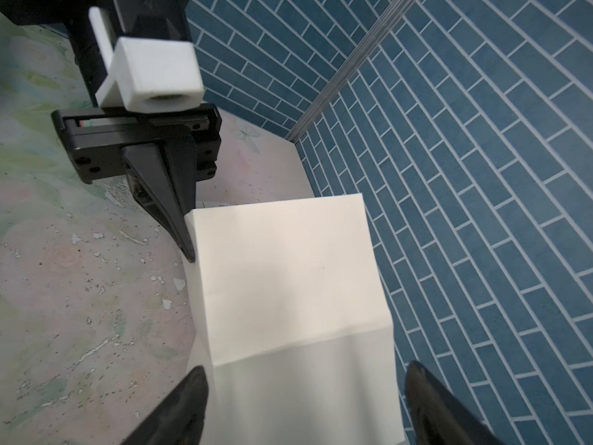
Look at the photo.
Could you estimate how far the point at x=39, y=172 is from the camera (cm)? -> About 36.2 centimetres
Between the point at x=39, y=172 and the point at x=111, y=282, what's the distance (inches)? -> About 7.0 inches
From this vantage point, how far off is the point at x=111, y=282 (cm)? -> About 34.7 centimetres
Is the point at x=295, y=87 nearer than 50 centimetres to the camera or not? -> No
